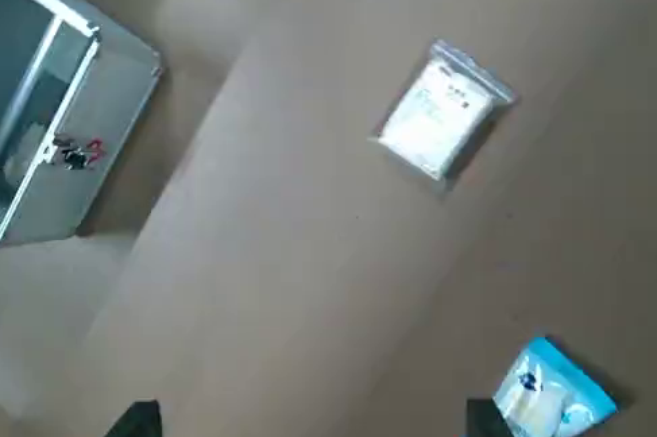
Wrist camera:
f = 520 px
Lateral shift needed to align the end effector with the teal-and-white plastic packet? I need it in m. right by 0.209 metres
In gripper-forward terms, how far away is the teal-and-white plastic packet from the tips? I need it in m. 0.343 metres
